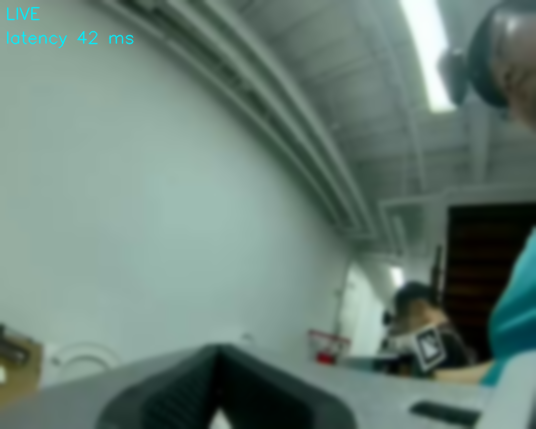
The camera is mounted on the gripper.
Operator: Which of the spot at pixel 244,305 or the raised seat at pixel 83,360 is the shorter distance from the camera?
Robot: the raised seat at pixel 83,360
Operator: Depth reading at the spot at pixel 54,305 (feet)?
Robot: approx. 1.9 feet
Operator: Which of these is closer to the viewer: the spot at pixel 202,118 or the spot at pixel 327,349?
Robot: the spot at pixel 202,118
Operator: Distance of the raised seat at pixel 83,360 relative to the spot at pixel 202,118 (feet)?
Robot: approx. 5.1 feet
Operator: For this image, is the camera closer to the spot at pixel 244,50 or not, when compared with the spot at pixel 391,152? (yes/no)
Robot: yes
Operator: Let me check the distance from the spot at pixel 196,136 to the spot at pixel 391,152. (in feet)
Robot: approx. 6.0 feet
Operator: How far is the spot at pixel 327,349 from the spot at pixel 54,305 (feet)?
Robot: approx. 9.1 feet
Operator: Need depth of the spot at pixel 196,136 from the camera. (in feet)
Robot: approx. 4.4 feet
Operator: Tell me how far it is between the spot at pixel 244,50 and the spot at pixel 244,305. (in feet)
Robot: approx. 6.1 feet
